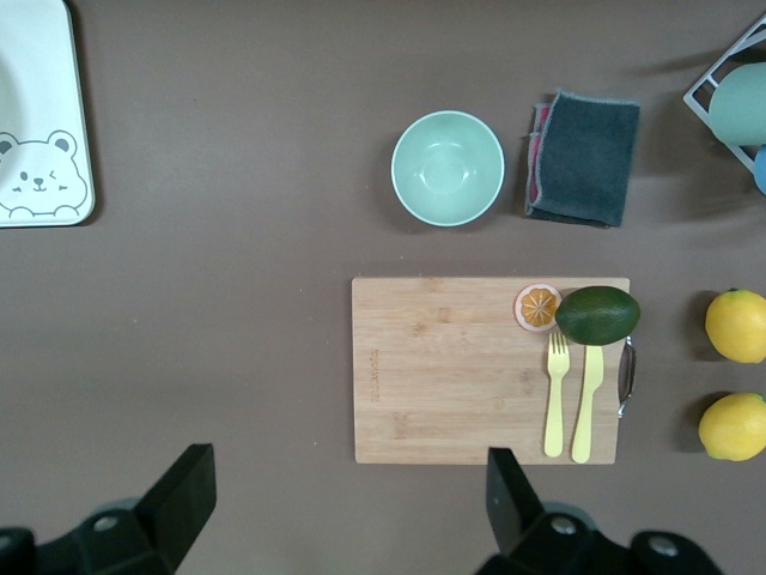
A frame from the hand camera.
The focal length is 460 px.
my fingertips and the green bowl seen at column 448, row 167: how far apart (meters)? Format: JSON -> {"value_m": 0.428}
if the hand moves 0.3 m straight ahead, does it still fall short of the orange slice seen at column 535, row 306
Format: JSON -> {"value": true}
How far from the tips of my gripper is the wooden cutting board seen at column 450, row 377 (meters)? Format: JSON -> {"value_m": 0.419}
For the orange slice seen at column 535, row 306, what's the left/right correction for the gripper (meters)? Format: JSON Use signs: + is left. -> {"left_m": -0.191}
